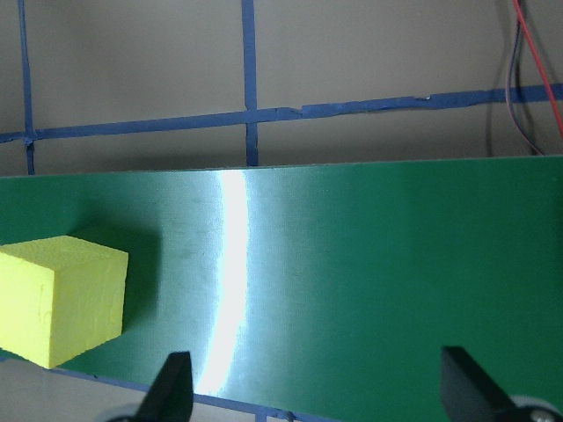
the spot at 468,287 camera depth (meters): 0.209
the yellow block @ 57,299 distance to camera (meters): 0.239
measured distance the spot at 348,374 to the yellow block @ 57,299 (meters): 0.176
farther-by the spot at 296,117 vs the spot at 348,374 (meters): 0.071
